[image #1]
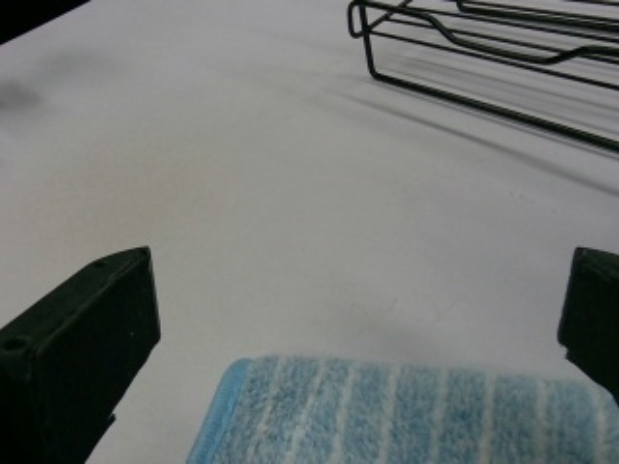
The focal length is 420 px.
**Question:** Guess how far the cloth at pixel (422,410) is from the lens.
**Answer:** 13.3 centimetres.

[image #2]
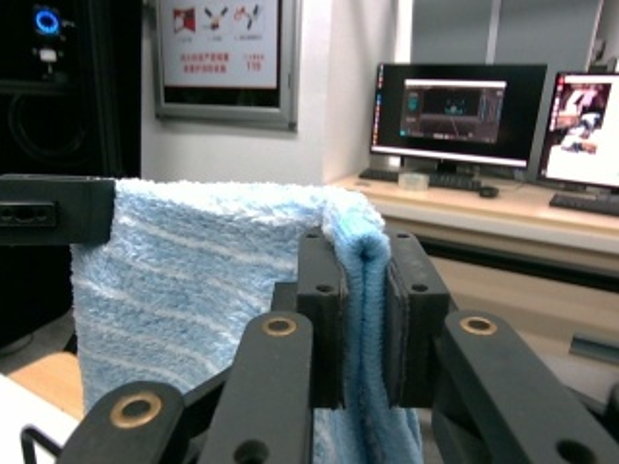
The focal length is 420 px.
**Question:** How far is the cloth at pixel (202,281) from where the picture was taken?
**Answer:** 14.7 centimetres.

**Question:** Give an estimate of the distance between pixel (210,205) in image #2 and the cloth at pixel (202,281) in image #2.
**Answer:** 2.7 centimetres.

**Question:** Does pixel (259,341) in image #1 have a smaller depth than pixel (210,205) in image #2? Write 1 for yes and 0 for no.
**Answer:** 0

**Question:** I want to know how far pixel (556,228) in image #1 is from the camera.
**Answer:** 17.8 centimetres.

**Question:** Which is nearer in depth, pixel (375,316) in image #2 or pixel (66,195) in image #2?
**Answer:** Pixel (375,316) in image #2.

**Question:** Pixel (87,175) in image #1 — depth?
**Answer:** 29.0 centimetres.

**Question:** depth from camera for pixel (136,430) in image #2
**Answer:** 4.9 centimetres.

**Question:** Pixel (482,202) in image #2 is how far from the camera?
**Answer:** 130.9 centimetres.

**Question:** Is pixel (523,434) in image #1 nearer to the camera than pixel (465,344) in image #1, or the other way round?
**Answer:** Pixel (523,434) in image #1.

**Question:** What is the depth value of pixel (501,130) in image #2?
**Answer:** 149.9 centimetres.

